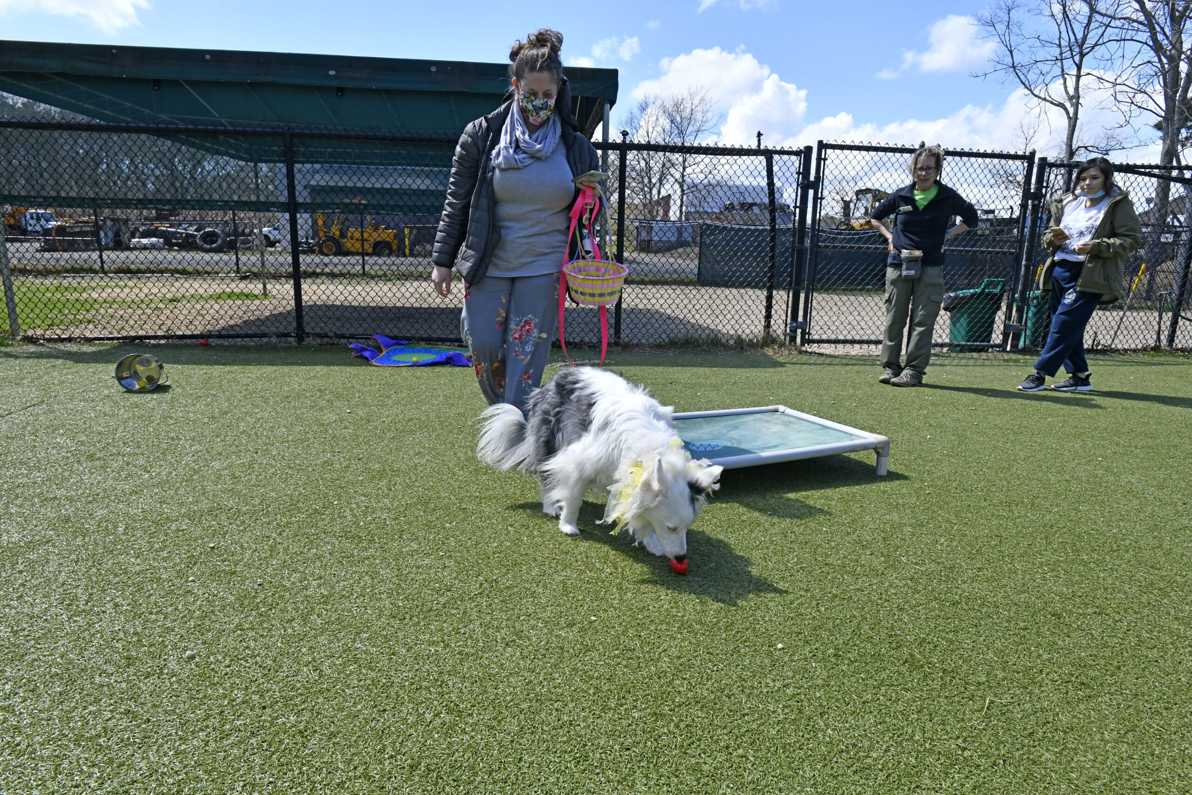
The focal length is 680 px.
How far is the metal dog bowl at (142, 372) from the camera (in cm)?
506.6
